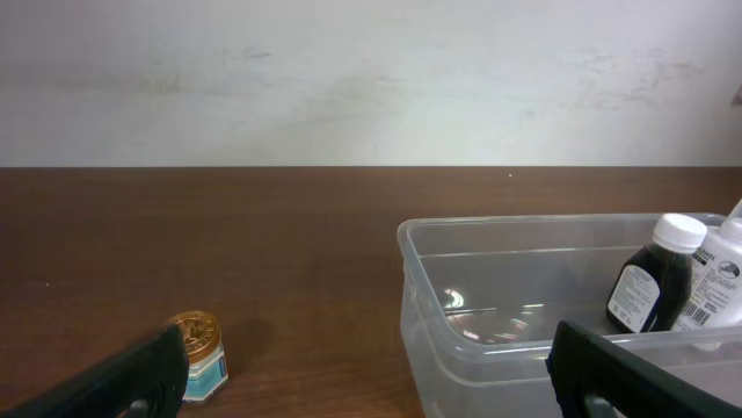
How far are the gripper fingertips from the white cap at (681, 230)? 30.5 cm.
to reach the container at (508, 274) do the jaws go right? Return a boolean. True
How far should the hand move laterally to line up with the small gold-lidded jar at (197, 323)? 11.6 cm to the left.
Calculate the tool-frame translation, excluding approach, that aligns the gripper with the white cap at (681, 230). 23.7 cm to the right, 6.8 cm down.
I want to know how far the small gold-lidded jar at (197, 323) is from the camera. 24.9 cm.
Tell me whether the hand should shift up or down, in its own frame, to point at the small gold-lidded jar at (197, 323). Down.
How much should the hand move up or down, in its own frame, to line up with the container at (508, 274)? 12.6 cm down.
